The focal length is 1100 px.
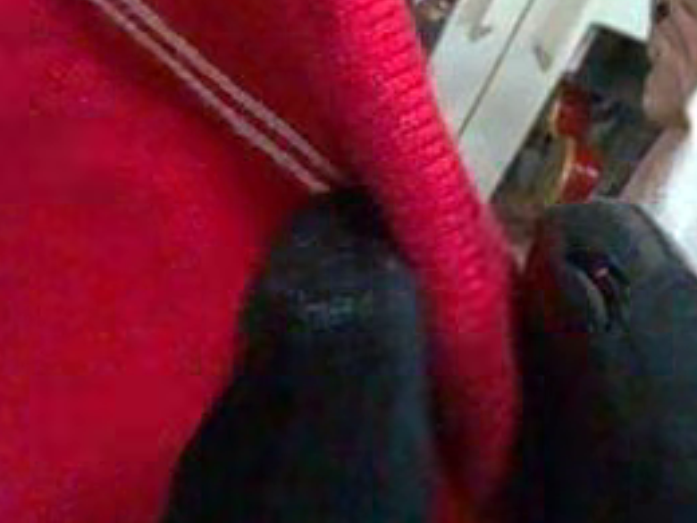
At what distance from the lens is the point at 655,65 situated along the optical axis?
2.019ft

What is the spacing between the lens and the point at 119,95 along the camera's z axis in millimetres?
103

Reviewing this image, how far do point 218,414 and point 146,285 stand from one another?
40 millimetres

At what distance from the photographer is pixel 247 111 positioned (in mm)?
97

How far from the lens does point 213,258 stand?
105mm

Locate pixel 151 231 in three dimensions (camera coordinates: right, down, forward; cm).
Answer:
(-1.9, -0.3, 10.8)

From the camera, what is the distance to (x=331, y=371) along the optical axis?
68 millimetres

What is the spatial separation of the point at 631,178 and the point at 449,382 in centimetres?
62.3

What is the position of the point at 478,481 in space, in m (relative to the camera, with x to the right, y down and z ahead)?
(0.009, 0.015, 0.078)

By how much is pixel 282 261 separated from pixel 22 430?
47mm

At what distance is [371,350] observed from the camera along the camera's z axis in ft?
0.227

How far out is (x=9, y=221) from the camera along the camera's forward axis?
0.108m

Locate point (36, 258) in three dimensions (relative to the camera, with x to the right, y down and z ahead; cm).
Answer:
(-3.1, 0.0, 11.0)

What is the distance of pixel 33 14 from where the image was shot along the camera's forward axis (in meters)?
0.100

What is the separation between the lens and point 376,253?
0.077 m
